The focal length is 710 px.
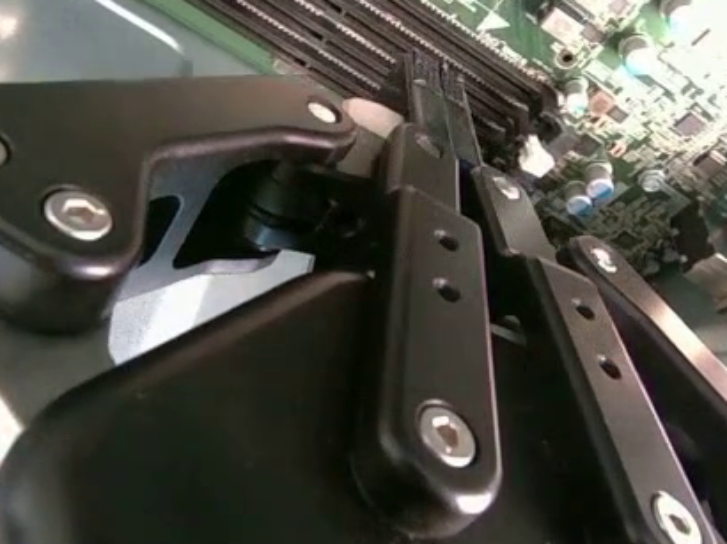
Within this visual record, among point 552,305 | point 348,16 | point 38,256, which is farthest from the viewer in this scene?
point 348,16

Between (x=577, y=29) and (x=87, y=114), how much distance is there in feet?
0.459

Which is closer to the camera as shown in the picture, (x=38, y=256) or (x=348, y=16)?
(x=38, y=256)

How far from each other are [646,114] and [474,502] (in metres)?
0.173

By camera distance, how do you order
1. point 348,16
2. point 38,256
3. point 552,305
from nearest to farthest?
point 38,256 → point 552,305 → point 348,16

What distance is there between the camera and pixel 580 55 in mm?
196

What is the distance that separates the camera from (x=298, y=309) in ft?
0.282

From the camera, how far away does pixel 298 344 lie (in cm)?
8.1

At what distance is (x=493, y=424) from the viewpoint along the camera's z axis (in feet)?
0.244

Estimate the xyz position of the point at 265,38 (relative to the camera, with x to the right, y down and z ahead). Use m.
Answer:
(-0.029, -0.068, 0.202)

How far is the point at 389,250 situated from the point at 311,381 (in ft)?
0.083

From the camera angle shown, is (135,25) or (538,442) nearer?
(538,442)

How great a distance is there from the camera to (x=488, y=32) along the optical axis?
0.194m

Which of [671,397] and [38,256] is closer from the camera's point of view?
[38,256]

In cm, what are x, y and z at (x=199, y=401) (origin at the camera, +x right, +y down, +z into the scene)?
(-1.6, 1.2, 6.8)

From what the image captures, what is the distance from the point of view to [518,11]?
0.189 metres

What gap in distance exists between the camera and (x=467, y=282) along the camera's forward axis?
0.309 ft

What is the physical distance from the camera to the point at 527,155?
0.202 meters

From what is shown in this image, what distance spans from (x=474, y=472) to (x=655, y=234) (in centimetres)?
19.6

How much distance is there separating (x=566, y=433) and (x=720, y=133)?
0.526 ft

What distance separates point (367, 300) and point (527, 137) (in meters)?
0.127

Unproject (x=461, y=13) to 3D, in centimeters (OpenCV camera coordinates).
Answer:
(2.7, -7.2, 19.1)

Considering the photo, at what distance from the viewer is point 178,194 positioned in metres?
0.097
